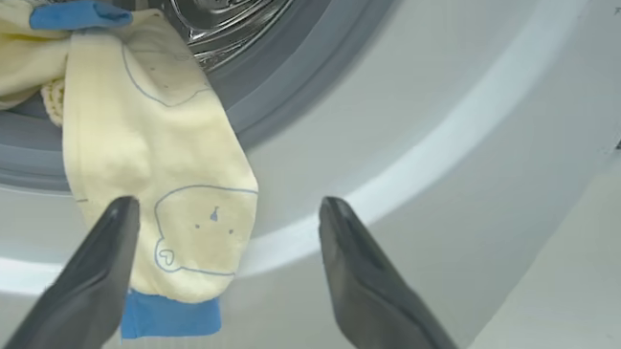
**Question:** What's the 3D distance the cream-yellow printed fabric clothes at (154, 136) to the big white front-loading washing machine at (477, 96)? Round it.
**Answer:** Estimated: 6 inches.

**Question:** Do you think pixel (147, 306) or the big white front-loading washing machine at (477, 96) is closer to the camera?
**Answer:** It's the big white front-loading washing machine at (477, 96).

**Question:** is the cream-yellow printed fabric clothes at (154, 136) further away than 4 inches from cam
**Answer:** Yes

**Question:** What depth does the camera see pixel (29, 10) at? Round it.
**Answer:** 9 inches, roughly.

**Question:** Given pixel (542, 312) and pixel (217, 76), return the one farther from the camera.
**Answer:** Pixel (542, 312), I'd say.

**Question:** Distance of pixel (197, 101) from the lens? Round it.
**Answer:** The depth is 9 inches.

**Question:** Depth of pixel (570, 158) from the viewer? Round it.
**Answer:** Somewhere near 11 inches.

